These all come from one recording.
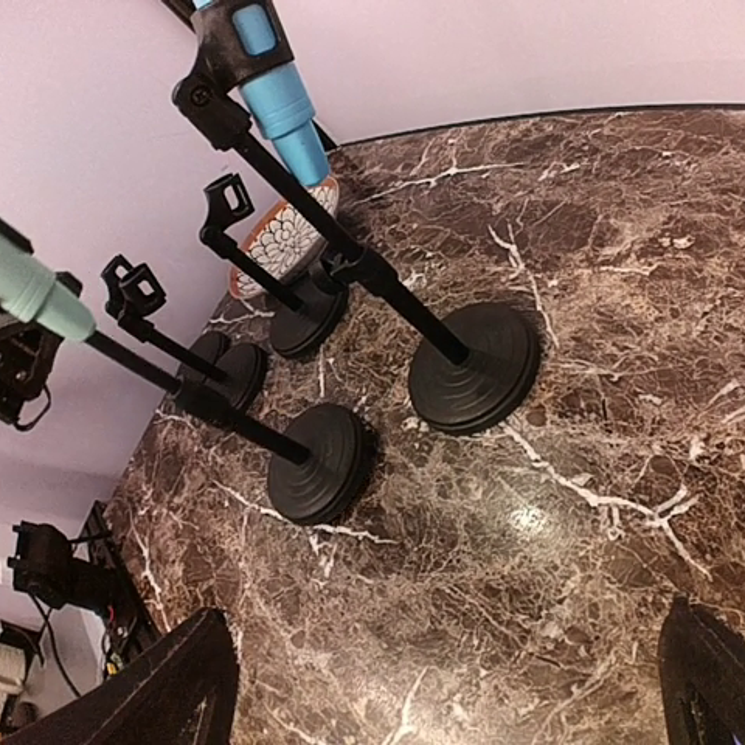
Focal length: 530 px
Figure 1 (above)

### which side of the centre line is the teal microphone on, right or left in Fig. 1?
Left.

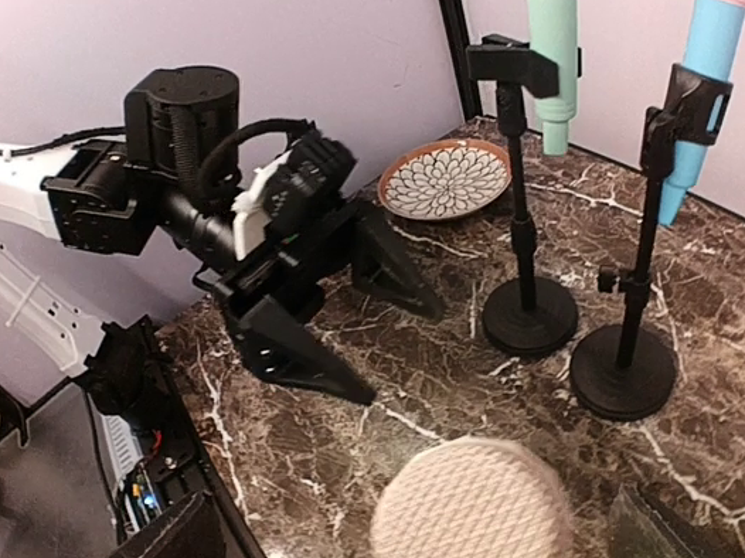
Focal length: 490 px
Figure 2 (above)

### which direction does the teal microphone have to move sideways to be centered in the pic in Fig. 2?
Left.

